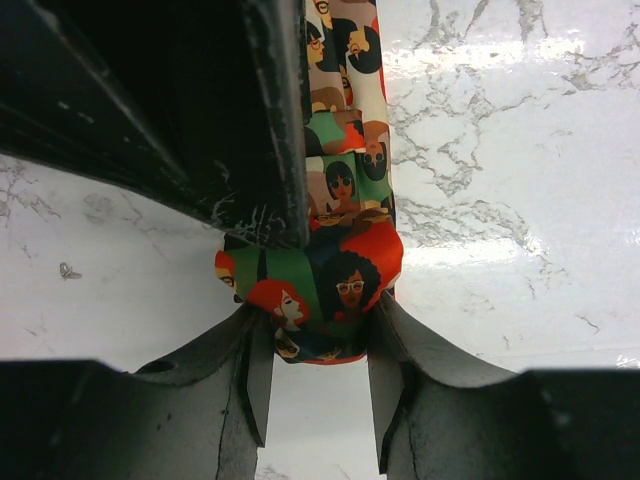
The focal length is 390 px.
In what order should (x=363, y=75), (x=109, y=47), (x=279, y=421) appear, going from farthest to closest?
(x=279, y=421), (x=363, y=75), (x=109, y=47)

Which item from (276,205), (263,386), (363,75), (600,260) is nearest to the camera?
(276,205)

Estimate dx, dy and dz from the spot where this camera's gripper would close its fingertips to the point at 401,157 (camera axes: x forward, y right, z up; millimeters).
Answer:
(2, 31, 51)

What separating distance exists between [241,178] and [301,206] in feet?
0.050

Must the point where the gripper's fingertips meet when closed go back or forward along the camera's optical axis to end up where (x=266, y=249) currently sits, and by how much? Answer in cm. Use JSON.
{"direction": "back", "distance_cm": 4.0}

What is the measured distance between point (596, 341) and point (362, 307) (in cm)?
12.4

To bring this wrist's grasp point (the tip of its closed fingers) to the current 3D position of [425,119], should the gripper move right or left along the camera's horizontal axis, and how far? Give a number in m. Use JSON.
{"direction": "right", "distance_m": 0.039}

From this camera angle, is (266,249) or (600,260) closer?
(266,249)

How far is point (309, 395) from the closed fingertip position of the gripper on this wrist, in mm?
60

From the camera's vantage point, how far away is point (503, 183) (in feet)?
0.504

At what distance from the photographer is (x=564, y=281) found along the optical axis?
0.538 ft

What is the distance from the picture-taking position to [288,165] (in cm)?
6.8

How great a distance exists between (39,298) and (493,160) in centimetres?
19.8

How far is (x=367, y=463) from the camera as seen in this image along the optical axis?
0.620 ft

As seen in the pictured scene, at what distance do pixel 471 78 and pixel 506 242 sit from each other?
0.066 metres

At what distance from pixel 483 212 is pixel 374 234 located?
6.8 centimetres

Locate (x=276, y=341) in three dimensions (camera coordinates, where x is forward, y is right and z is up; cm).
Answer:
(12.5, -1.6, -3.2)

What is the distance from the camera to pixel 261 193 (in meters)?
0.077

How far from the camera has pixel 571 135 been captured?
0.148 metres

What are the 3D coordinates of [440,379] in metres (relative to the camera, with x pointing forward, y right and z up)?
(0.061, 0.018, -0.021)

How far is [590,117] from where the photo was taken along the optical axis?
0.147 metres

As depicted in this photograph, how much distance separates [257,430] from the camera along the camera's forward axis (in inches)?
3.79

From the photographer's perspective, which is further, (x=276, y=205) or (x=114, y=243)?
(x=114, y=243)

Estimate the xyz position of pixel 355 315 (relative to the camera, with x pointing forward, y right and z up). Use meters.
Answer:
(0.116, 0.009, -0.022)

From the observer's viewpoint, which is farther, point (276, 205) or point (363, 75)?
point (363, 75)

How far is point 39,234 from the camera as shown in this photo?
161 millimetres

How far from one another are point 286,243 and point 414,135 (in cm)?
7.9
